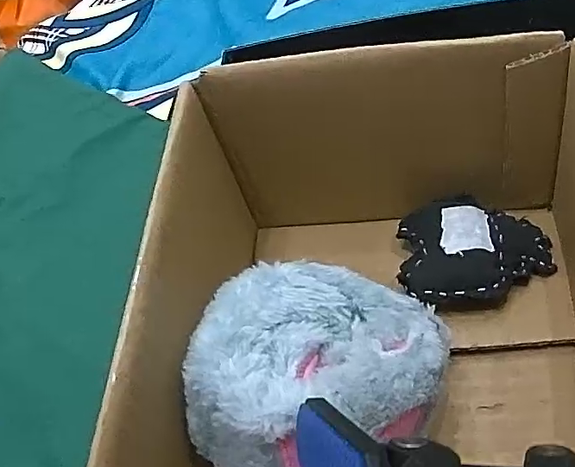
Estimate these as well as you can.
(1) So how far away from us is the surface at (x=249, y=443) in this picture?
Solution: 169 millimeters
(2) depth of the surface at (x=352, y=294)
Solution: 201 millimeters
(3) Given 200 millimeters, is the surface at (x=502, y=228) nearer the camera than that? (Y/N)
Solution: N
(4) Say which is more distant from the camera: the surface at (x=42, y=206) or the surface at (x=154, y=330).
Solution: The surface at (x=42, y=206)
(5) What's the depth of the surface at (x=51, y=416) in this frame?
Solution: 274 millimeters
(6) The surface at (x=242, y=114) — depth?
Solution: 246 millimeters
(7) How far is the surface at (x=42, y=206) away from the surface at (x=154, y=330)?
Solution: 214 millimeters
